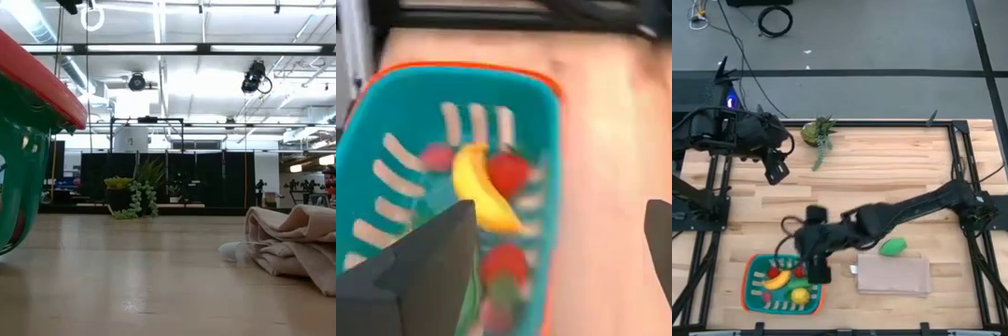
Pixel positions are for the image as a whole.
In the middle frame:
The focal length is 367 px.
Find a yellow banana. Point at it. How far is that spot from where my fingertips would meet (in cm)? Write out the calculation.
Where the fingertips would meet: pixel (567, 210), depth ≈ 10.9 cm
Yellow banana: pixel (478, 191), depth ≈ 31.0 cm
Ahead = object depth − fingertip depth = 31.0 − 10.9 = 20.1 cm
Right of the fingertips ≈ -5.5 cm
Down from the fingertips ≈ 1.8 cm
Distance = √(ahead² + right² + down²) = √(20.1² + (-5.5)² + 1.8²) = 20.9 cm
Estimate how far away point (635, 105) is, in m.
0.39
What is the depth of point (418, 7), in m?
0.44
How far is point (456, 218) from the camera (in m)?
0.09
